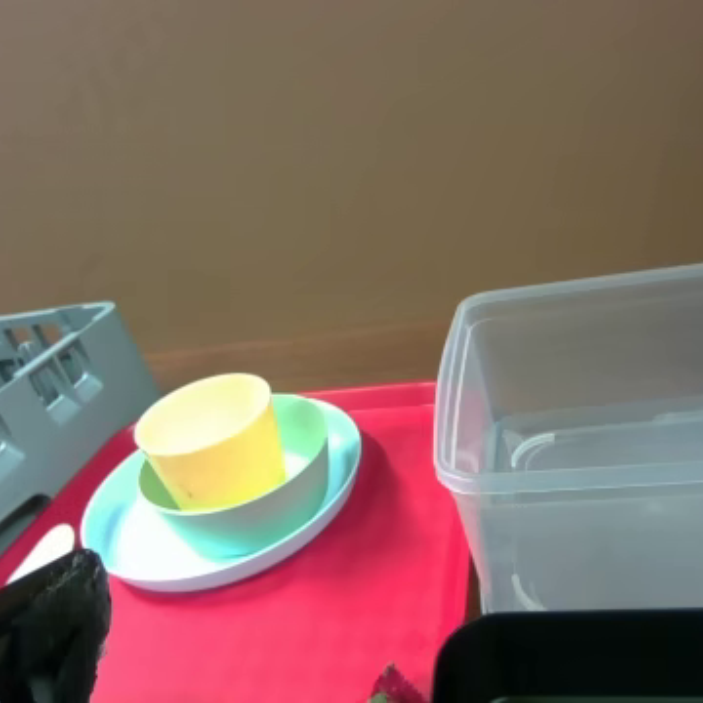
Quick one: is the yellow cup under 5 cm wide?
No

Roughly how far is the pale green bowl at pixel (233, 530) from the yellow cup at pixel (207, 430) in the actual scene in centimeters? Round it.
6 cm

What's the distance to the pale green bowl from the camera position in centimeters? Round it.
35 cm

